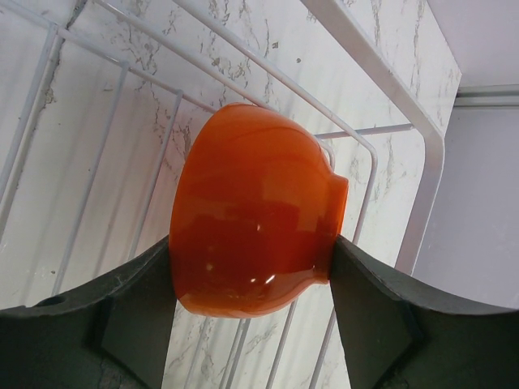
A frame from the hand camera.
What width must the gripper clear to close on the orange bowl?
67 mm
